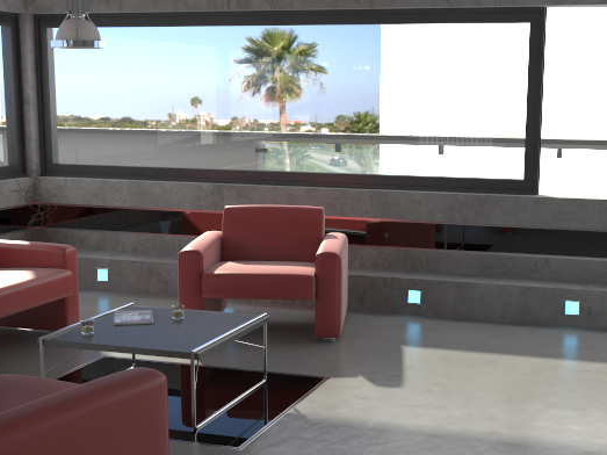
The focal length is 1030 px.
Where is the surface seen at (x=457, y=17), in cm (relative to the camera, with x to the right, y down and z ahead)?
(126, -170, 845)

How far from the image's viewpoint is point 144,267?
915 cm

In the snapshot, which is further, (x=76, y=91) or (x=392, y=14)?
(x=76, y=91)

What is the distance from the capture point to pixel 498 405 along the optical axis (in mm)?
5889

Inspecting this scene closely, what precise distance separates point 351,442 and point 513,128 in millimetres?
4003

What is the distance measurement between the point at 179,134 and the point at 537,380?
4.44 metres

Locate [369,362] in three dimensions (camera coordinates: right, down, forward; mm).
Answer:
(444, 908, 6856)

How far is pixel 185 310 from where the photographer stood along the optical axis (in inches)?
256

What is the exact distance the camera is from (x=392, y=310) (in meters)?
8.39

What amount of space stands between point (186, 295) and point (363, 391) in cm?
181

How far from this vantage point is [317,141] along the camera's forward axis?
905 cm

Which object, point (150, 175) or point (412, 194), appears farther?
point (150, 175)

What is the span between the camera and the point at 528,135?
836cm

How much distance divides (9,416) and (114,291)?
575 cm

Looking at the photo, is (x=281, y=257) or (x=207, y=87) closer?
(x=281, y=257)

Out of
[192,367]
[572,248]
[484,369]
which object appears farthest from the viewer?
[572,248]

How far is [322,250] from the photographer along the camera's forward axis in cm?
739

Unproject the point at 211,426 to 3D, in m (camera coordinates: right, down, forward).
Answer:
(-0.50, 1.08, 5.55)

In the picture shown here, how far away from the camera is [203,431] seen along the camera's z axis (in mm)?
5477

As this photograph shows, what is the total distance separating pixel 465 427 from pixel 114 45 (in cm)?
560

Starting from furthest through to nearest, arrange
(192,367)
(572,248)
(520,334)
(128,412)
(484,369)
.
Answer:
(572,248) → (520,334) → (484,369) → (192,367) → (128,412)

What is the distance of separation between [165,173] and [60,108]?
4.10ft

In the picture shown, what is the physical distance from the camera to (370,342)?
7398mm
